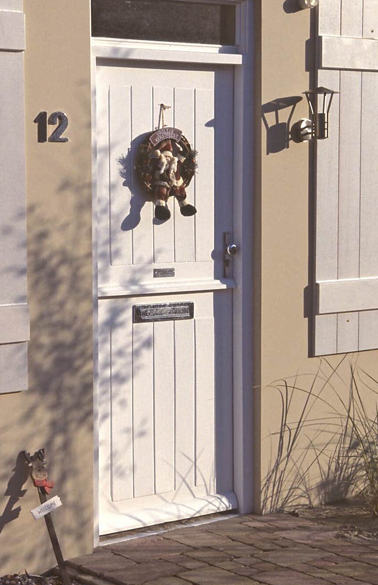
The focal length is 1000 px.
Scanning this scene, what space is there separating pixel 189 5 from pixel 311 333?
204 cm

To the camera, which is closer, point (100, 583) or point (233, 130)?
point (100, 583)

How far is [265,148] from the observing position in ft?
18.8

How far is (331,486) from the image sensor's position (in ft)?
20.4

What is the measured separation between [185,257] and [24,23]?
62.9 inches

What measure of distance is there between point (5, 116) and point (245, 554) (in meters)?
2.52

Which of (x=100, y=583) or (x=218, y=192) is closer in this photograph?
(x=100, y=583)

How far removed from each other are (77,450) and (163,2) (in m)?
2.45

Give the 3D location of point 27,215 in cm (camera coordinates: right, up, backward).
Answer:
(-79, 38, -490)

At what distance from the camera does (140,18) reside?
5.36 meters

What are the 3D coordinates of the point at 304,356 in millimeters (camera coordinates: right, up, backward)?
(692, -385, -6008)

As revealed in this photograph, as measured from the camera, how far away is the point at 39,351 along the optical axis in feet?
16.3

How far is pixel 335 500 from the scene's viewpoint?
6246 mm

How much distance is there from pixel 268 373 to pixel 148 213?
1.19 meters

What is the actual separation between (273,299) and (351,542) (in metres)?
1.42

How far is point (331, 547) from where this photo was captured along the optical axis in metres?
5.35

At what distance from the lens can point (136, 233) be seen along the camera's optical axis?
5.44 m

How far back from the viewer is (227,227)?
5791mm

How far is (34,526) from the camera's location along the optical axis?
5.03 meters

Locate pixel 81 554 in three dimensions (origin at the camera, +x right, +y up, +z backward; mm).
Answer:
(-557, -1351, -5177)

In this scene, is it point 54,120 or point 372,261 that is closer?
point 54,120
